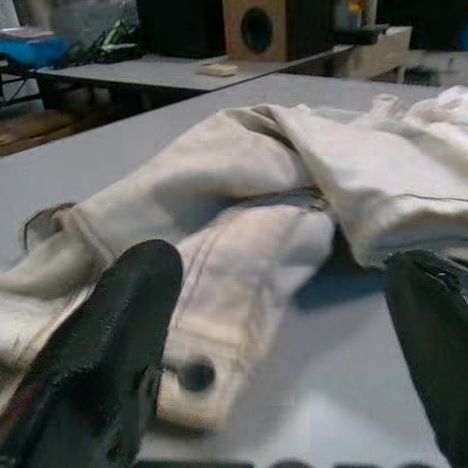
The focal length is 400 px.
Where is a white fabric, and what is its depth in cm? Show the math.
Pixel: (405, 184)
Endpoints: (159, 153), (272, 338)
Apparent size = sqrt((272 - 159)^2 + (338 - 153)^2) = 217 px
Real size: about 11.9 cm
Distance = focal length * real size / apparent size = 400 * 11.9 / 217 = 21.9 cm
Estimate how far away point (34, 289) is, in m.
0.203
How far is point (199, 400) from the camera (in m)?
0.170
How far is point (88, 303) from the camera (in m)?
0.069
